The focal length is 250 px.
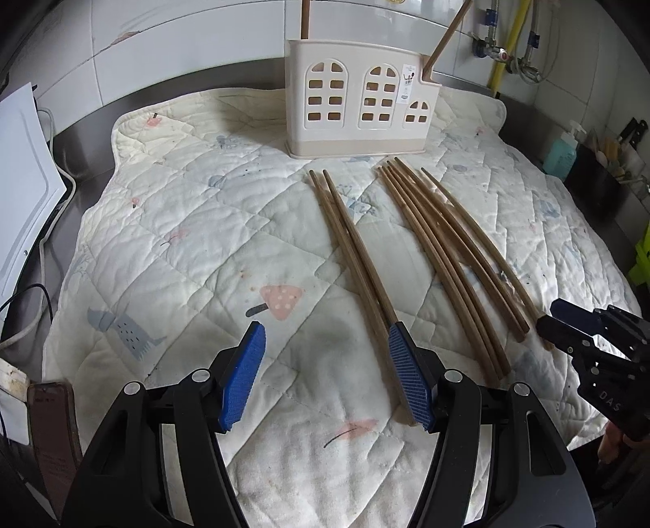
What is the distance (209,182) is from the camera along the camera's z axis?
240 millimetres

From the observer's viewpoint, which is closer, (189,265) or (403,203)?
(189,265)

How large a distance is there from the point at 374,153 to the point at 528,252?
0.217 m

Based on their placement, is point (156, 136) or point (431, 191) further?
point (156, 136)

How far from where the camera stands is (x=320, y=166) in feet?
0.867

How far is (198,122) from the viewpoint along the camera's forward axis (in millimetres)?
303

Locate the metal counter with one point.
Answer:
(81, 150)

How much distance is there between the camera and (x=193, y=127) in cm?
30.5

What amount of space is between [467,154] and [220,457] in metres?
0.447

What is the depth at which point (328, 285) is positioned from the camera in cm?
16.9

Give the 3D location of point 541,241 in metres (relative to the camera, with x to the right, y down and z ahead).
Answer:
(0.251, -0.024, 0.213)

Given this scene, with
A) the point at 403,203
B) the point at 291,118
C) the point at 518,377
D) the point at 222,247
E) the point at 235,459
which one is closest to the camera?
the point at 235,459

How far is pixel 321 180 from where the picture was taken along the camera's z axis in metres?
0.246

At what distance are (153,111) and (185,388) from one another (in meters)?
0.401

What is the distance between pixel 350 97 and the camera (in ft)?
0.746

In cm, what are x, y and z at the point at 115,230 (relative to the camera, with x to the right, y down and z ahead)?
(-22.3, -3.4, 19.1)

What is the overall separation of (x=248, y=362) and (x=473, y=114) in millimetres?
577

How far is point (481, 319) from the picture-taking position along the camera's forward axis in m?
0.153
